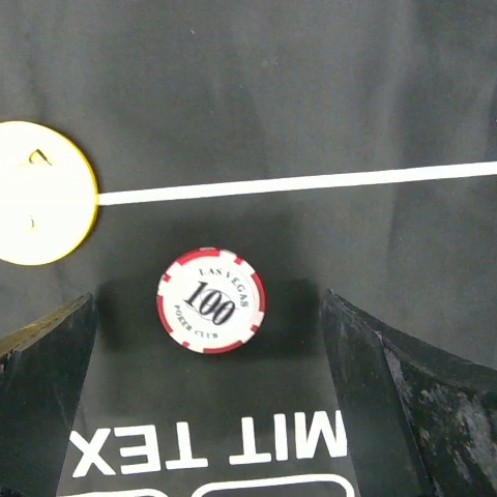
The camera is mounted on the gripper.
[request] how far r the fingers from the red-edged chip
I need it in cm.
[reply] 0.4 centimeters
